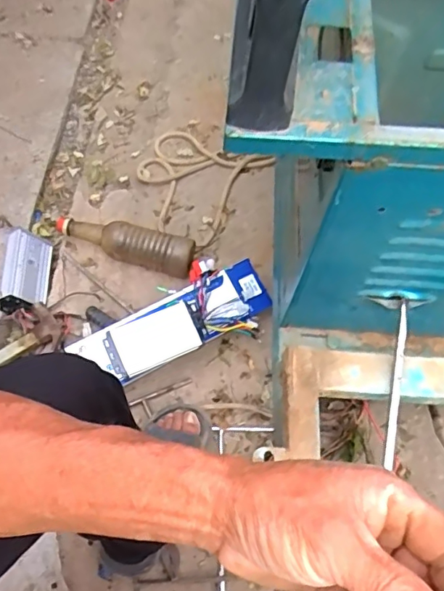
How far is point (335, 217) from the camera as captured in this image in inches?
19.88

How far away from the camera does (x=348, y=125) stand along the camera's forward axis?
428mm

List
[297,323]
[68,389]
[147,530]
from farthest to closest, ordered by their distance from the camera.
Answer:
[297,323] > [68,389] > [147,530]

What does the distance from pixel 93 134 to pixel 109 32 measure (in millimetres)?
364

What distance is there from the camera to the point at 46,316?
97.8 centimetres

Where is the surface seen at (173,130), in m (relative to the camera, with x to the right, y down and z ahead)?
(-0.119, -0.378, 1.252)

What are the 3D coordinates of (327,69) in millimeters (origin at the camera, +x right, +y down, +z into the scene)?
(85, -183, 461)

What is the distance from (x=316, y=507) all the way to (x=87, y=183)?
107.9cm

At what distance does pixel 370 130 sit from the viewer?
42.6cm

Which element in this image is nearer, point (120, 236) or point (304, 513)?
point (304, 513)

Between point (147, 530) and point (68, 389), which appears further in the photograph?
point (68, 389)

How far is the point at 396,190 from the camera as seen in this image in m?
0.465

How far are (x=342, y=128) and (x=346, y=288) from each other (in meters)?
0.227

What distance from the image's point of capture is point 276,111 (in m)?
0.403

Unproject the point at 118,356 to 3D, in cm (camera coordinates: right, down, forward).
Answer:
(-17.8, 10.7, 85.1)

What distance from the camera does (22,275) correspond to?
1.021 metres

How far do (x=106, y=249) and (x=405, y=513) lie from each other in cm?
89.4

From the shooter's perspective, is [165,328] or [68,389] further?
[165,328]

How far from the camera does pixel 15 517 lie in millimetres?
282

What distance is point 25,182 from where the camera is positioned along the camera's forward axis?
3.752 ft

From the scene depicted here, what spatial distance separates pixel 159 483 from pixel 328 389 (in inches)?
14.04

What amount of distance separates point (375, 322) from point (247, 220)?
20.09 inches

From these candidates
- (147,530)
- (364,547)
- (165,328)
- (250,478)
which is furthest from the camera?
(165,328)
